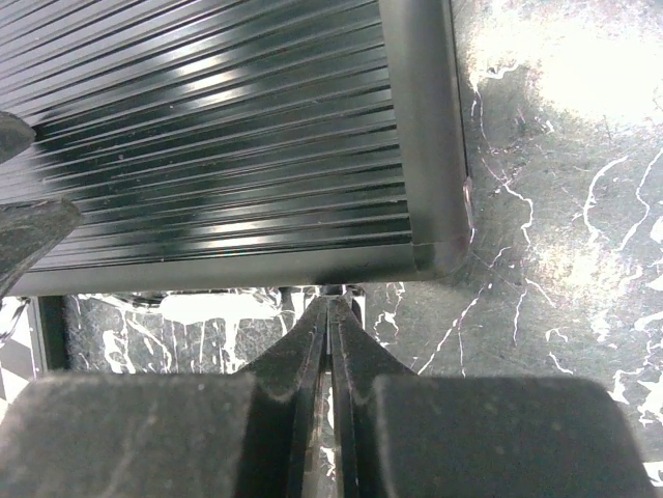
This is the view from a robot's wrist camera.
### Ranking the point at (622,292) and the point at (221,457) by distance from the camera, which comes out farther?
the point at (622,292)

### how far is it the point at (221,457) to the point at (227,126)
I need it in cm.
approx. 10.6 cm

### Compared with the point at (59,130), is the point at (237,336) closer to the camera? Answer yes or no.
no

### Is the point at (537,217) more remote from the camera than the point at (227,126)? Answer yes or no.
yes

